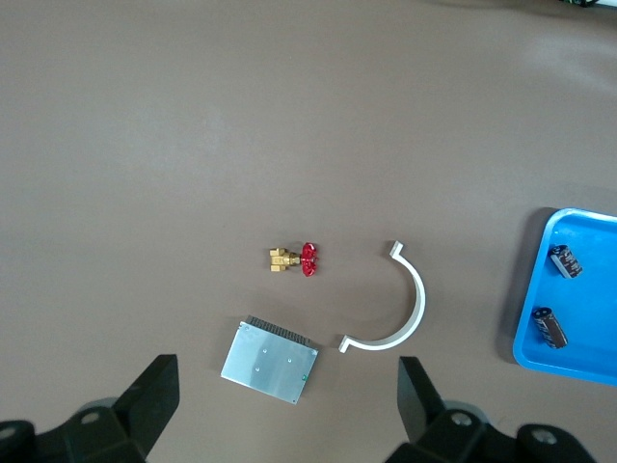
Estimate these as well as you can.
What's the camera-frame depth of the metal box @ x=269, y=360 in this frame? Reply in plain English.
Somewhere near 58.5 cm.
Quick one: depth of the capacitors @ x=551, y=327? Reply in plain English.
It's 58.8 cm away.
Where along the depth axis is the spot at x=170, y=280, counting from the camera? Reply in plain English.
About 61.2 cm.
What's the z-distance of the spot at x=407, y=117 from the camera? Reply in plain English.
It's 58.2 cm away.
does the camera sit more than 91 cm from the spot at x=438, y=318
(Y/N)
N
